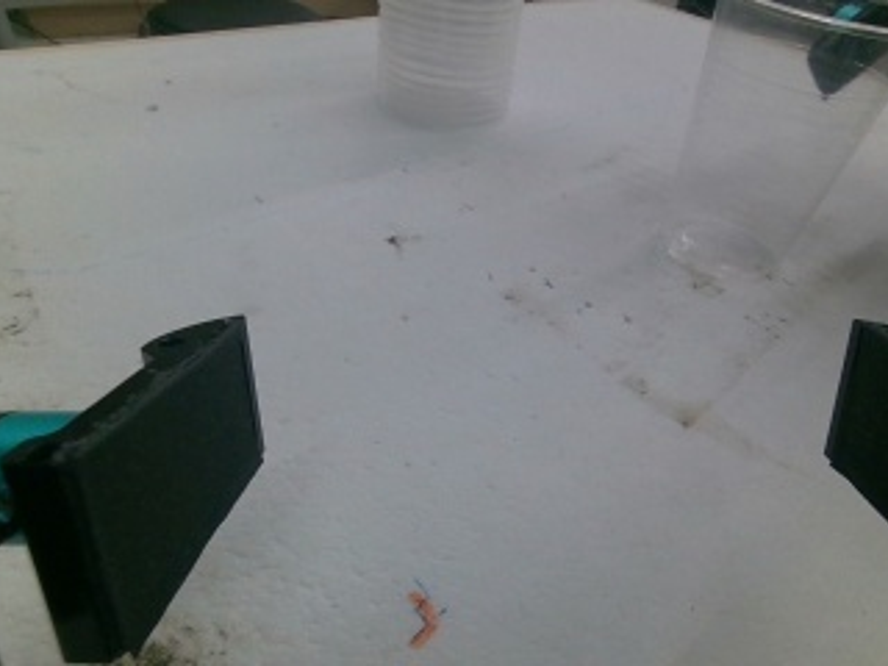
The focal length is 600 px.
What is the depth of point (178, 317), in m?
0.179
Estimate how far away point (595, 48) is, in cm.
45.9
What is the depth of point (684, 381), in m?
0.187
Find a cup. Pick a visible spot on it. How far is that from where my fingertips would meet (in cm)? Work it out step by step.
Where the fingertips would meet: pixel (540, 373), depth: about 11.4 cm
Cup: pixel (445, 37), depth: about 27.7 cm
Forward = object depth - fingertip depth = 27.7 - 11.4 = 16.3 cm
Right of the fingertips: about -3.0 cm
Down from the fingertips: about -14.4 cm
Distance = sqrt(forward^2 + right^2 + down^2) = sqrt(16.3^2 + (-3.0)^2 + (-14.4)^2) = 22.0 cm
